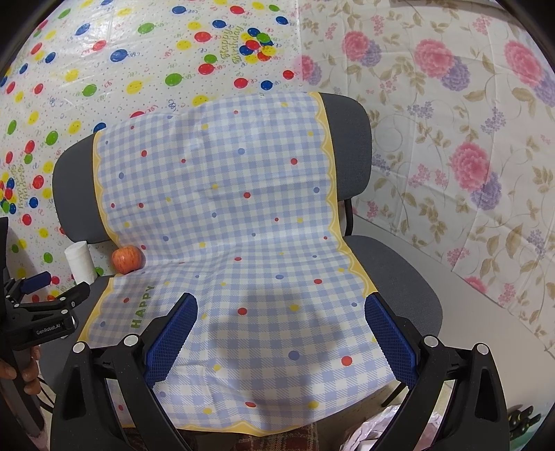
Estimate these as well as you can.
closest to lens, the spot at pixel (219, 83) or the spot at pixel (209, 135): spot at pixel (209, 135)
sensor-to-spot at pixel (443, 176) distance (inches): 15.7
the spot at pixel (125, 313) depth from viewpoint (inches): 12.6
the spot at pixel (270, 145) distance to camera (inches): 17.5
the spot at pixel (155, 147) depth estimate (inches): 14.9
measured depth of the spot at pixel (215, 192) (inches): 18.0
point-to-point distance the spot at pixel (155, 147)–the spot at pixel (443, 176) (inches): 26.6
